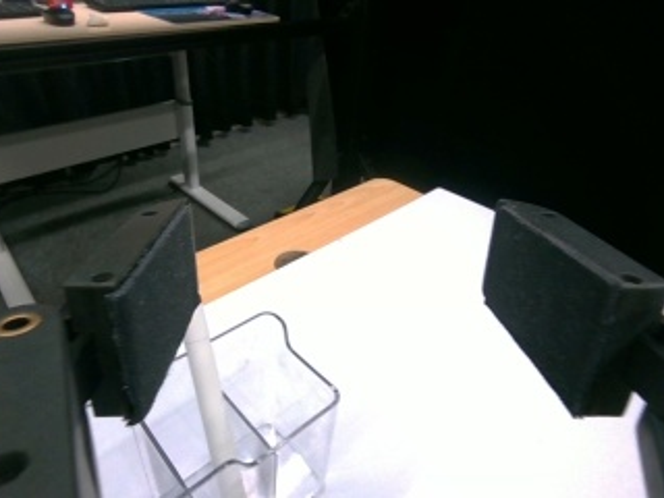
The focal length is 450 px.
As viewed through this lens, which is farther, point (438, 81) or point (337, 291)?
point (438, 81)

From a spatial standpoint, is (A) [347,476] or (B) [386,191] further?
(B) [386,191]

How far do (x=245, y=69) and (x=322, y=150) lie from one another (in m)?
1.06

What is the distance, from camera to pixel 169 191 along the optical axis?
1950 mm

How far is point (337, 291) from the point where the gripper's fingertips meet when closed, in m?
0.33

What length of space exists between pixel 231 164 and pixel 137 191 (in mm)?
480

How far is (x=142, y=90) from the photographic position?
1.91 meters

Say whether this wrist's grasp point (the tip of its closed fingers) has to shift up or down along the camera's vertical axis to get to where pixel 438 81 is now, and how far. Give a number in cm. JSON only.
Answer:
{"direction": "up", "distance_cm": 39.1}

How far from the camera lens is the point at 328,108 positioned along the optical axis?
1.48 m

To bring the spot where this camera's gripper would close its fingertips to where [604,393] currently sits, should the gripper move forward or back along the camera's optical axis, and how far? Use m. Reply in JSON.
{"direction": "back", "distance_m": 0.027}

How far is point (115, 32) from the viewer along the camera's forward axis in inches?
39.90

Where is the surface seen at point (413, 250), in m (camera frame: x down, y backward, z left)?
(0.001, -0.504, -0.090)

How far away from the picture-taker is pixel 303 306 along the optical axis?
0.41 meters

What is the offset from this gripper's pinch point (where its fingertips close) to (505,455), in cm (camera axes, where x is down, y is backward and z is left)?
(13.6, -19.4, -11.1)

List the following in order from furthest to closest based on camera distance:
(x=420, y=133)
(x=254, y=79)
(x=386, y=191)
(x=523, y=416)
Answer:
(x=254, y=79) → (x=420, y=133) → (x=386, y=191) → (x=523, y=416)

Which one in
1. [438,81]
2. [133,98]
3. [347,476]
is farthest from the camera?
[133,98]

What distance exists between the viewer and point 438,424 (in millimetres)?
321

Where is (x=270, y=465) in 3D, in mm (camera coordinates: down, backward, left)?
(100, -205, 28)

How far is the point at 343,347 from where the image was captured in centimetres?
37.4

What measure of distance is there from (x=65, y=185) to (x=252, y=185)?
0.83m

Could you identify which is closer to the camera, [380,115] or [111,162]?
[380,115]

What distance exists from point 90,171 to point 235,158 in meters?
0.68

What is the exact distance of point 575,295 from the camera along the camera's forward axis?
86 mm

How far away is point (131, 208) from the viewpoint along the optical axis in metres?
1.81

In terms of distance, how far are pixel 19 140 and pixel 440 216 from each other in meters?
1.44

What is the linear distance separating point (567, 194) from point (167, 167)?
185.7cm

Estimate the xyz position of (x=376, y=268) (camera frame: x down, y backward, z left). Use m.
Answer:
(0.020, -0.469, -0.045)
